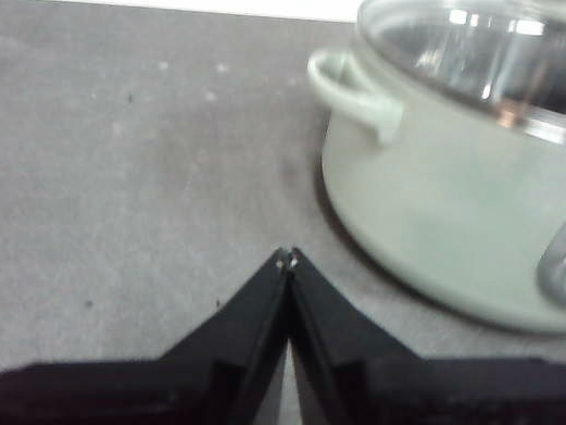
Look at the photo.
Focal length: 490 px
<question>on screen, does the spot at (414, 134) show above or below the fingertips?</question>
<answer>The spot at (414, 134) appears above the fingertips in the camera image.</answer>
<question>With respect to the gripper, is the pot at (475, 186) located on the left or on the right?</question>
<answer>Hmm, right.</answer>
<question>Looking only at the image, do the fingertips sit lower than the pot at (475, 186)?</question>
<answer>Yes.</answer>
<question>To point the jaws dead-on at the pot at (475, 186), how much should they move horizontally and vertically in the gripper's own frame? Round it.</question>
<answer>Shift 9 centimeters to the right and 2 centimeters down.</answer>
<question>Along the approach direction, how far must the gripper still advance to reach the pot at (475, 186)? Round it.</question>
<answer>11 centimeters.</answer>
